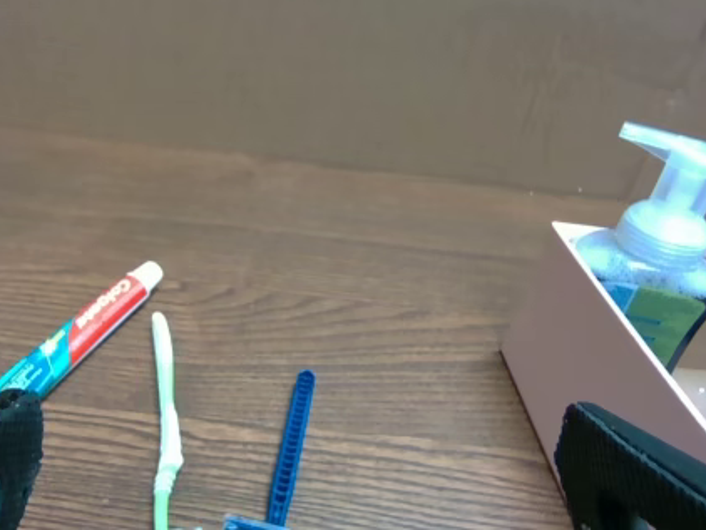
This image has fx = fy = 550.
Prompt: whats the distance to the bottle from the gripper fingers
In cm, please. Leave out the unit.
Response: 26.5

